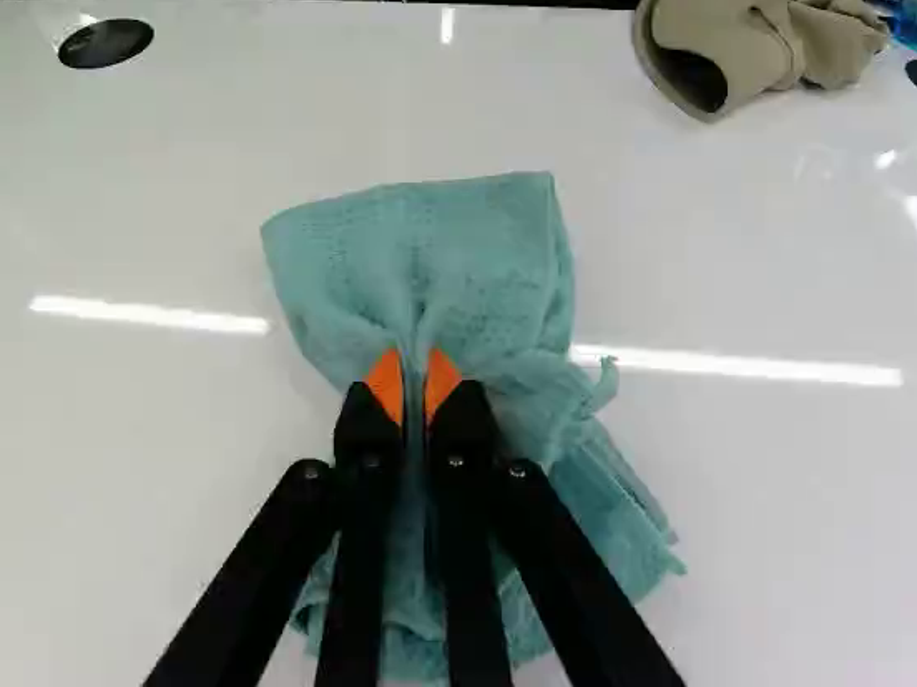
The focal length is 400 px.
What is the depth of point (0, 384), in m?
0.210
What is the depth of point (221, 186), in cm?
28.4
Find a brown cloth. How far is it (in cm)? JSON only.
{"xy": [751, 15], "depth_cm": 34.4}
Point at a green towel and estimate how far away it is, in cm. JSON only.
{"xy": [422, 289], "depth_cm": 18.7}
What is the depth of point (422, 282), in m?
0.188
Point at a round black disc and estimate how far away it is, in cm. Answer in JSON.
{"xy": [105, 43], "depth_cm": 38.1}
